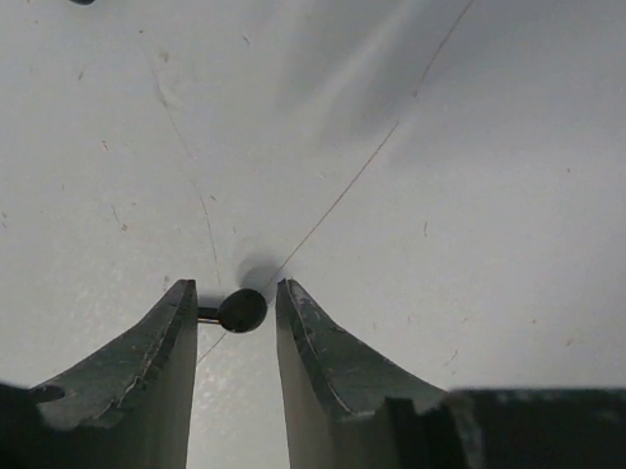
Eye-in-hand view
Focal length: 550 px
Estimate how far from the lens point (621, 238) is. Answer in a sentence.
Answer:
Point (621, 238) appears at a camera distance of 174 millimetres.
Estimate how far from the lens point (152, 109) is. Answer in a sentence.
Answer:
Point (152, 109) appears at a camera distance of 172 millimetres.
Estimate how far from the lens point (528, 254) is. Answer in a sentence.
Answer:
Point (528, 254) appears at a camera distance of 180 millimetres.
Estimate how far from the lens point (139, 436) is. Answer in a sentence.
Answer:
Point (139, 436) appears at a camera distance of 62 millimetres.
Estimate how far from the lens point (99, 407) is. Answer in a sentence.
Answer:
Point (99, 407) appears at a camera distance of 63 millimetres.
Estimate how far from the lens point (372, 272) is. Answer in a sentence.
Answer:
Point (372, 272) appears at a camera distance of 190 millimetres.
